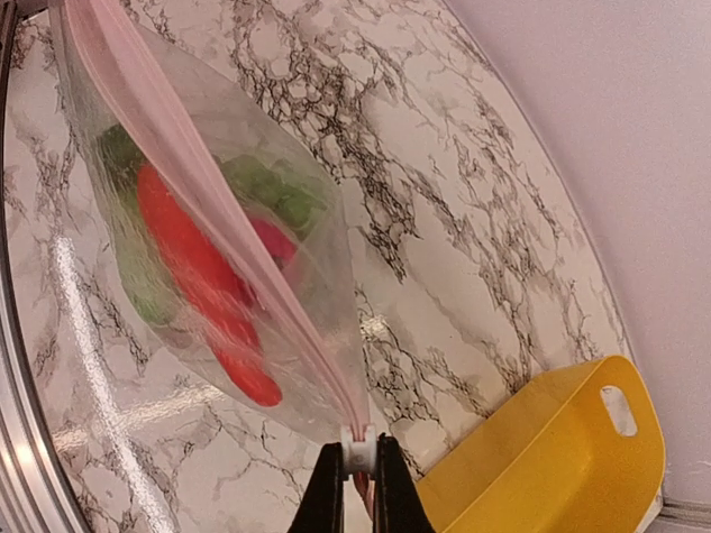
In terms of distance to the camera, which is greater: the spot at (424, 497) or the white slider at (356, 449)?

the spot at (424, 497)

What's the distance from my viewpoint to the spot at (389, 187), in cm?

roughly 42.6 cm

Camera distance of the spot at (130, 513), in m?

roughly 0.262 m

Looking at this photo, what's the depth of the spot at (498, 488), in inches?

roughly 14.4 in

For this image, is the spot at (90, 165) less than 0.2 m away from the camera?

nope

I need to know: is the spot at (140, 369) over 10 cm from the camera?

yep

